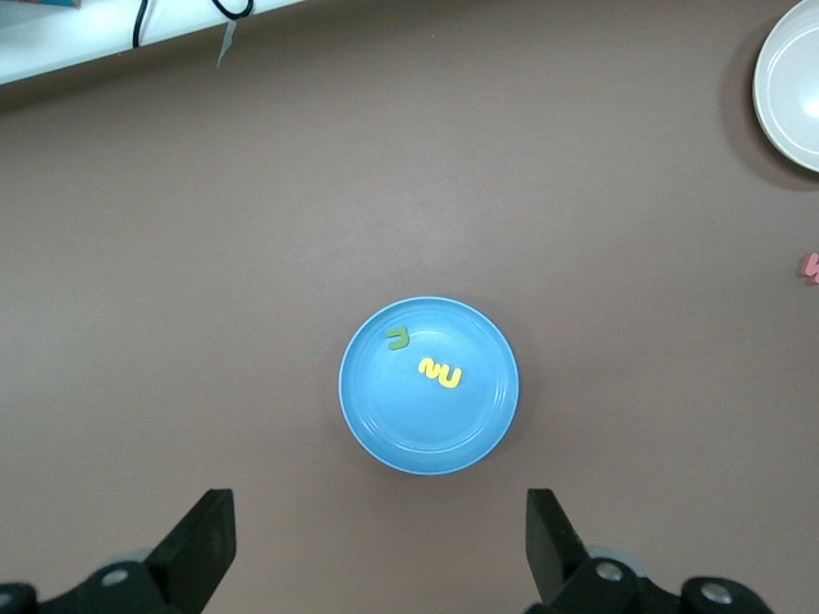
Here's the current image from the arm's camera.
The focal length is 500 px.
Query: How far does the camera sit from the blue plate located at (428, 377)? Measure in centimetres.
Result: 55.9 cm
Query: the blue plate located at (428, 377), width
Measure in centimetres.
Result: 19.5 cm
